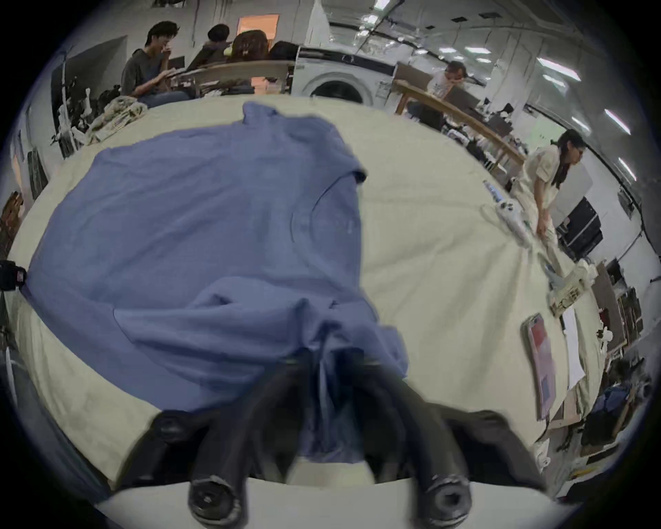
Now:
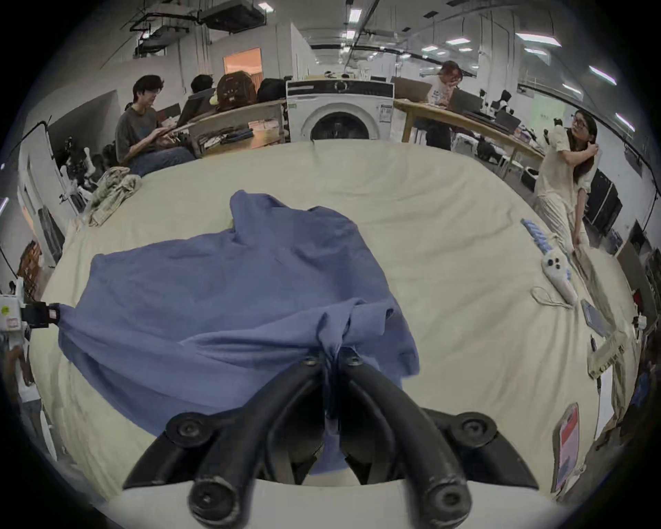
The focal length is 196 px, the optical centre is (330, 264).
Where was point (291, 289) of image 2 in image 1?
[282, 147]
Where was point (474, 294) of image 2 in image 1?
[424, 185]
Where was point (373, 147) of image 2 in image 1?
[363, 107]
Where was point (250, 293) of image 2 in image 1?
[250, 147]
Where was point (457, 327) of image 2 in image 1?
[408, 193]
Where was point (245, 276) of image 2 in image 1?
[248, 140]
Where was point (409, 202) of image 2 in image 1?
[382, 135]
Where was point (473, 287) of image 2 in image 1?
[425, 182]
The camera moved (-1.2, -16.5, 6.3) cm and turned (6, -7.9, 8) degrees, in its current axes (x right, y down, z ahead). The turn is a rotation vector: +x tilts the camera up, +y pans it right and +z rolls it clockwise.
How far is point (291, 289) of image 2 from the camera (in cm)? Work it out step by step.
Match in image 1: (282, 147)
Lens distortion: too large to triangulate
Depth ≈ 21.5 cm
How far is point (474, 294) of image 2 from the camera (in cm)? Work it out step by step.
Match in image 1: (424, 185)
Lens distortion: too large to triangulate
Depth ≈ 21.3 cm
